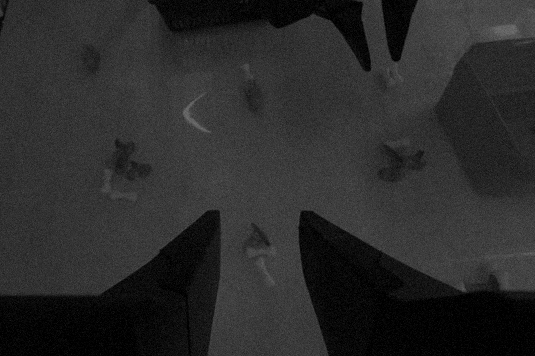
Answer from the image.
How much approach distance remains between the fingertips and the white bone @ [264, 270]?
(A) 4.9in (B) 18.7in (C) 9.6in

A

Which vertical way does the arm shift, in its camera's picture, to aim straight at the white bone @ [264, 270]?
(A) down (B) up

A

